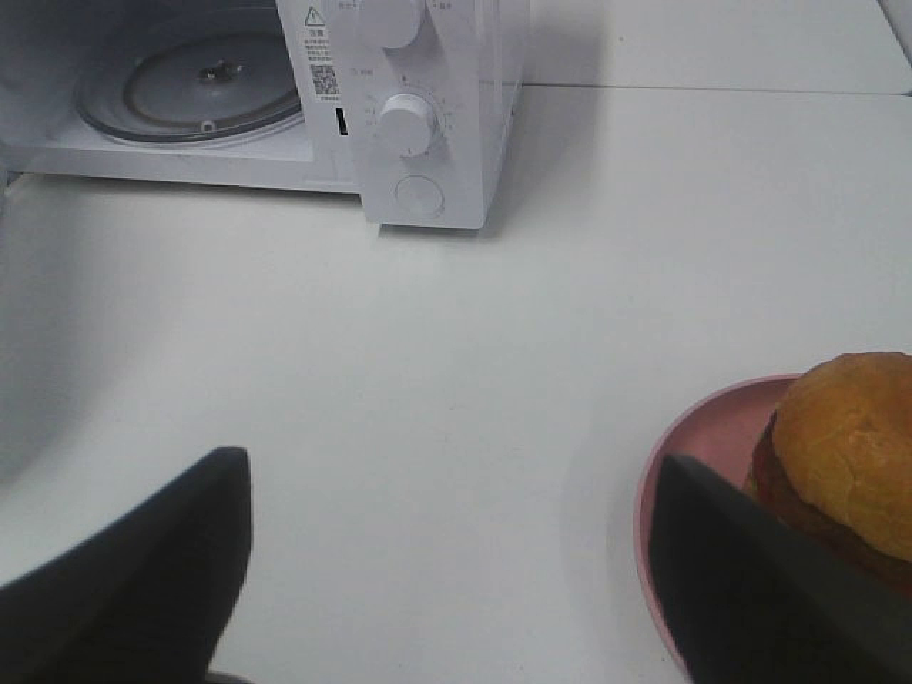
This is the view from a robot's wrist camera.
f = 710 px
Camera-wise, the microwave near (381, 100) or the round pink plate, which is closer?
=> The round pink plate.
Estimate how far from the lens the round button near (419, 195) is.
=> 20.3 inches.
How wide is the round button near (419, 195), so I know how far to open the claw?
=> 1.3 inches.
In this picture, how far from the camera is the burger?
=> 11.0 inches.
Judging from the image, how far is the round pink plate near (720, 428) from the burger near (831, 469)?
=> 4.3 inches.
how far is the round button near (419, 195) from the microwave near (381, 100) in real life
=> 3.0 inches.
